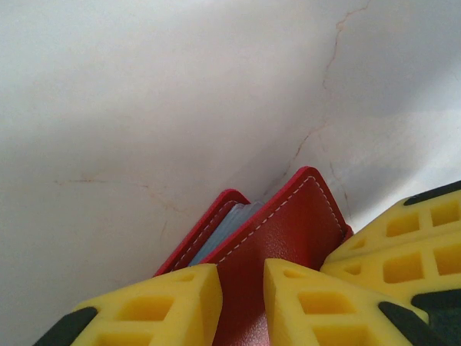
So how far away from us is the red card holder seen at (300, 226) in this picture?
A. 10.1 cm B. 23.0 cm C. 6.7 cm D. 15.2 cm

A

Side offset from my fingertips to the red card holder seen at (300, 226)?
A. right 2.1 cm B. left 2.1 cm

A

